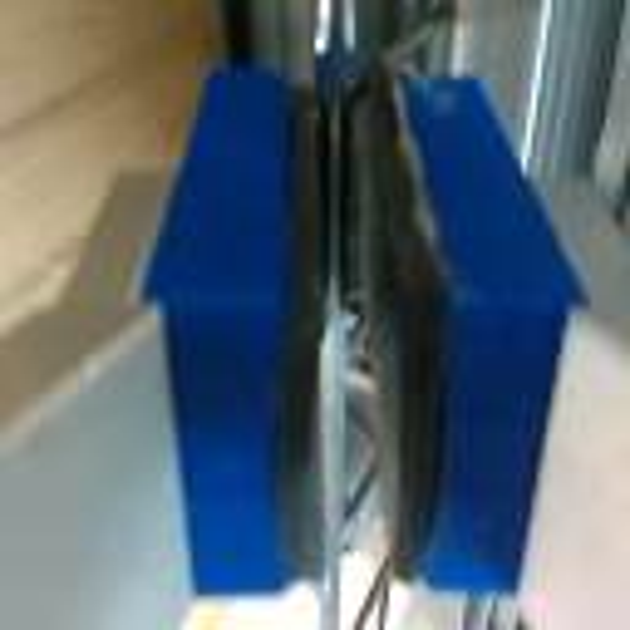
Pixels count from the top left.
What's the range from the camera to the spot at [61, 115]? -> 15.4 cm
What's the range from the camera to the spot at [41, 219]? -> 15.5 cm
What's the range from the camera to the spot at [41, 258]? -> 15.7 cm
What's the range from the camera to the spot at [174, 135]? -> 19.0 cm
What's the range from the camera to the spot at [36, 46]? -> 14.4 cm
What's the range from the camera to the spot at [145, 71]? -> 17.5 cm
